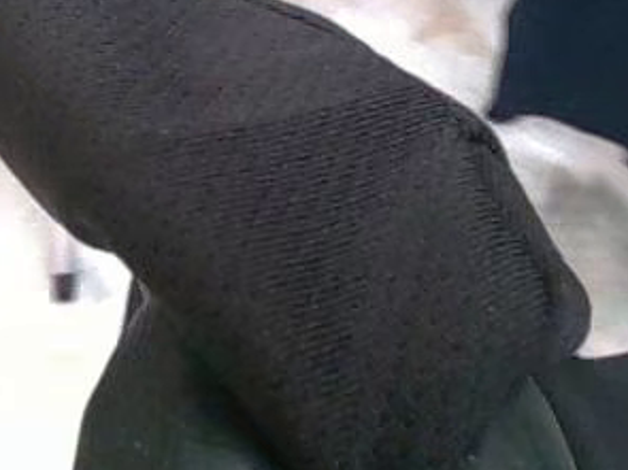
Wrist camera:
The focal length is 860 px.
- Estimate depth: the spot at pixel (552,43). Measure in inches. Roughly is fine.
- Roughly 40 inches.
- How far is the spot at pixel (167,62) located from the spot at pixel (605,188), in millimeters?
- About 1159 millimeters.
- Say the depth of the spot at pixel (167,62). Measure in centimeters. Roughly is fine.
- I'd estimate 7 centimeters.
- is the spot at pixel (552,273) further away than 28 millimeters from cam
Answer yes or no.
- Yes.
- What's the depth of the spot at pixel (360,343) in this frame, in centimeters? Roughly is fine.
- Maybe 6 centimeters.
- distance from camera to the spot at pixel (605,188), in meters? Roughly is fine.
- Looks like 1.16 meters.
